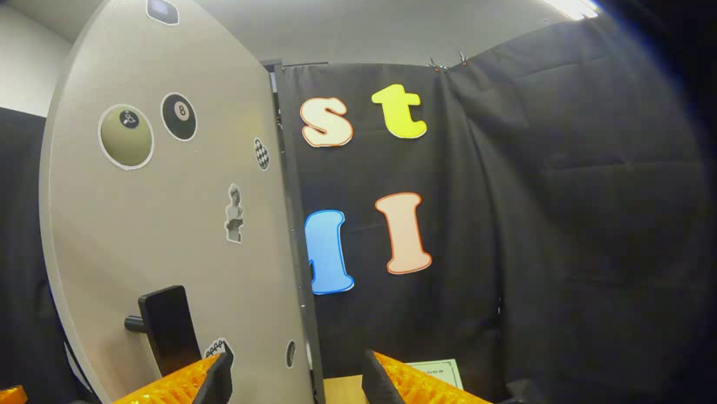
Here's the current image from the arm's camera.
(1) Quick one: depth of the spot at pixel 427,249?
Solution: 94.2 cm
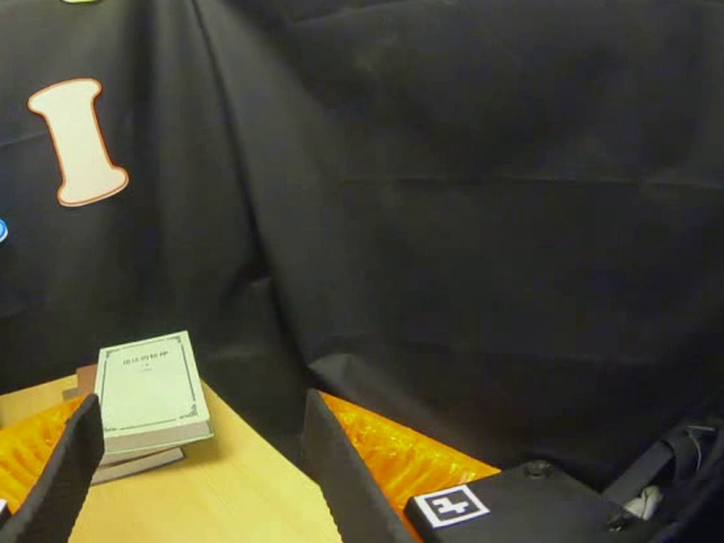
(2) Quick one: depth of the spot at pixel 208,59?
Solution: 73.4 cm
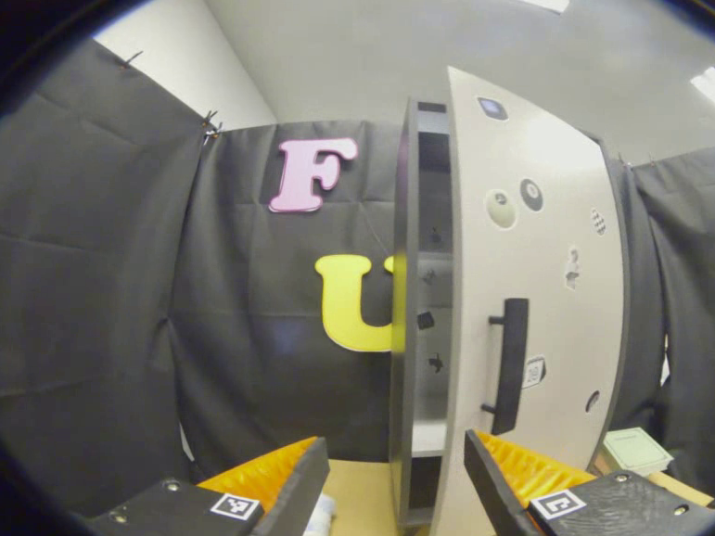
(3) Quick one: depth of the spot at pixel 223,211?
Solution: 96.9 cm
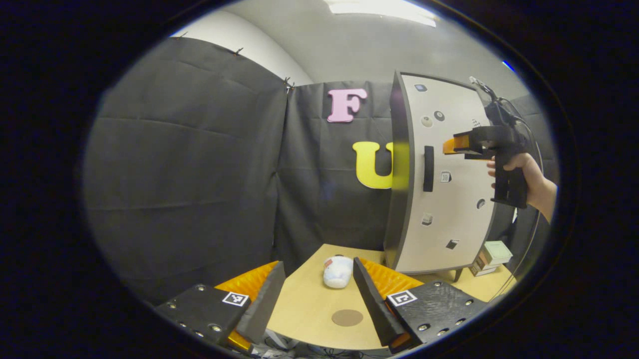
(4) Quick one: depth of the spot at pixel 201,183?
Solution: 67.0 cm
